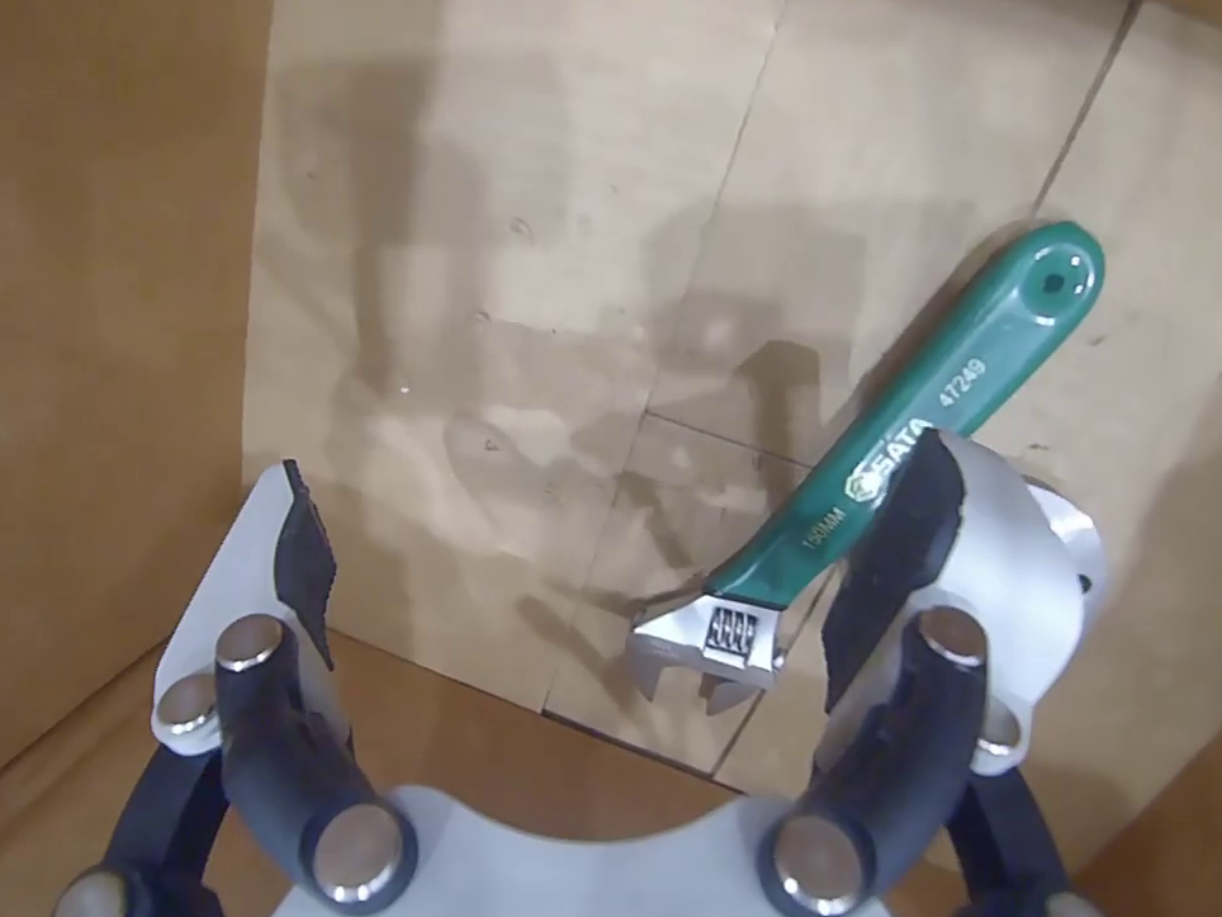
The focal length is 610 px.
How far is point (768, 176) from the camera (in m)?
0.127
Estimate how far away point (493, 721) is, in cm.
19.4
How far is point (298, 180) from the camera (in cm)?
15.0
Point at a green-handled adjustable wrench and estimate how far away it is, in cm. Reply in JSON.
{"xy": [1033, 294], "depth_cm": 11.5}
